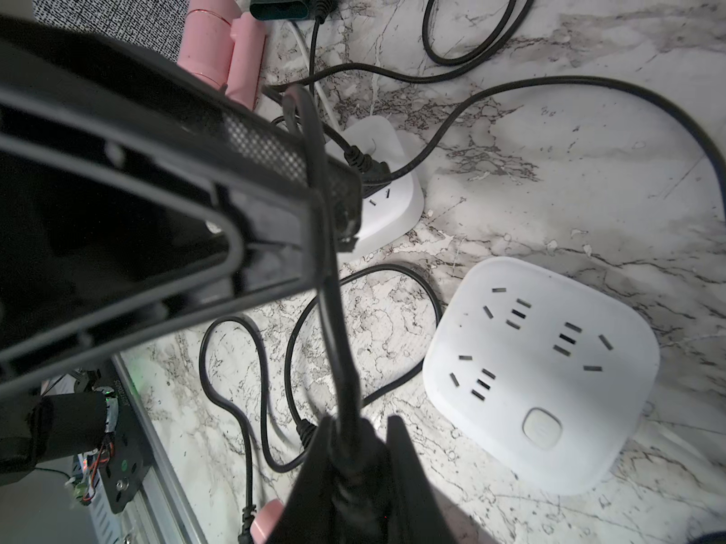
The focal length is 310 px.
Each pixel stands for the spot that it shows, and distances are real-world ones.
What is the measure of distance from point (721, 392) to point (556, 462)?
0.087 m

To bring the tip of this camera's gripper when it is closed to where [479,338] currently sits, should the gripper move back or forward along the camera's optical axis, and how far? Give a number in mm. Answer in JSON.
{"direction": "forward", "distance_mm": 83}

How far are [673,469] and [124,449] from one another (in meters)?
0.475

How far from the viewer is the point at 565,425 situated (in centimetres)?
15.3

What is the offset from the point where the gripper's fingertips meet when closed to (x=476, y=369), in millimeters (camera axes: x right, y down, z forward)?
(64, 4, 80)

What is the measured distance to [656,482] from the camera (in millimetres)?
154

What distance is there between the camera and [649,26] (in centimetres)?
19.5

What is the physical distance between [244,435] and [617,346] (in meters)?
0.285

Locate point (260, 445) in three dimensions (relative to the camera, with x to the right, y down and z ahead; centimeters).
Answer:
(-9.1, 14.3, 27.4)

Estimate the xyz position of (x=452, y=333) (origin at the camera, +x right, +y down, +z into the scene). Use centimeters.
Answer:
(5.4, 3.5, 18.6)

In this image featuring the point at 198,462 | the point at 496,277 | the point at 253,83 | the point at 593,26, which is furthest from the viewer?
the point at 253,83

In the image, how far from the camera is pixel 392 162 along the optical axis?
23.1 cm

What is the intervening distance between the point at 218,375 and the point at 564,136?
35.9 centimetres

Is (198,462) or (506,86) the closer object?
(506,86)

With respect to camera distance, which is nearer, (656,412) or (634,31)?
(656,412)

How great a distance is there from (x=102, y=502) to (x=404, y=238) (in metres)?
0.449

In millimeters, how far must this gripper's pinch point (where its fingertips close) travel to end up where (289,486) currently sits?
202

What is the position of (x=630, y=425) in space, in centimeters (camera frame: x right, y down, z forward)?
(12.3, 6.6, 14.1)

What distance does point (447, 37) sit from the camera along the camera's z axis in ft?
0.874

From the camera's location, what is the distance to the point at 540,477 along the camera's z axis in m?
0.153

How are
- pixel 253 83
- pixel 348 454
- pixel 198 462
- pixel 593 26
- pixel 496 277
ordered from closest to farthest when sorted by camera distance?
pixel 348 454 < pixel 496 277 < pixel 593 26 < pixel 198 462 < pixel 253 83

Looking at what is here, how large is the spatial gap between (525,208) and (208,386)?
0.330 m

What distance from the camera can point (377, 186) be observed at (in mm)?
228

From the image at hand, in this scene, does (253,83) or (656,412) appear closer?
(656,412)

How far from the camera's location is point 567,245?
0.193 m

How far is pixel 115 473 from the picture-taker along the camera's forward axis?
0.348m

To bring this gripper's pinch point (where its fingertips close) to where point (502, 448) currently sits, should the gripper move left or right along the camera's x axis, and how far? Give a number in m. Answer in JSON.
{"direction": "right", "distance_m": 0.073}
